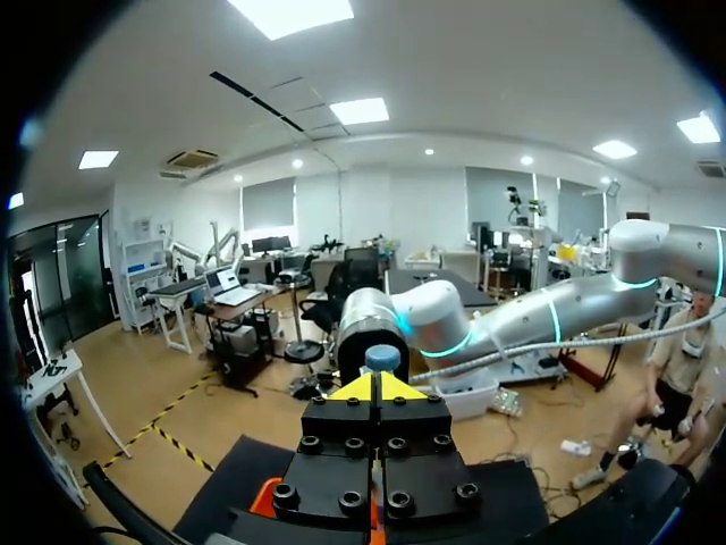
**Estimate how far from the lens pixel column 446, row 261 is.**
approximately 4.70 m

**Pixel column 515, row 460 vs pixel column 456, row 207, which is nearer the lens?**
pixel column 515, row 460

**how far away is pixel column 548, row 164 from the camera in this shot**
approximately 3.14 m

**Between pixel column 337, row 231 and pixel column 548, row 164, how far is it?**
approximately 4.53 m

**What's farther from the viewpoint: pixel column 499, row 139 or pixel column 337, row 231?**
pixel column 337, row 231

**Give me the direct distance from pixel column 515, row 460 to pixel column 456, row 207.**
approximately 4.87 m

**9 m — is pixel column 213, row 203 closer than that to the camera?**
yep

